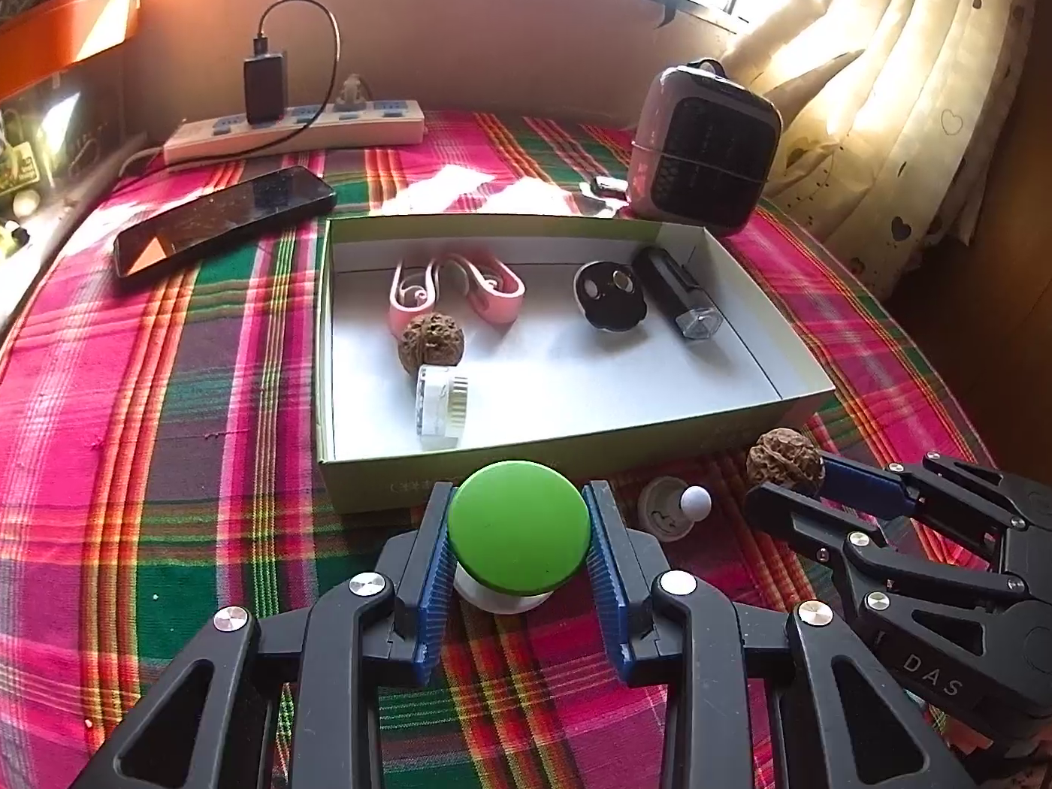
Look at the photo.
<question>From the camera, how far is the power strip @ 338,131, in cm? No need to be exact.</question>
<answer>35 centimeters</answer>
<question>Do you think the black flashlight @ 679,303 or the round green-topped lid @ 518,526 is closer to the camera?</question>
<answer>The round green-topped lid</answer>
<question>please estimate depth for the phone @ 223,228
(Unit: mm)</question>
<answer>236 millimeters</answer>
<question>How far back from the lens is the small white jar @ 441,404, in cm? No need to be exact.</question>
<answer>16 centimeters</answer>
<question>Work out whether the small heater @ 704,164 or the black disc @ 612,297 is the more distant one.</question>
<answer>The small heater</answer>
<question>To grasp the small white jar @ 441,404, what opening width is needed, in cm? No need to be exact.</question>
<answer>2 centimeters</answer>
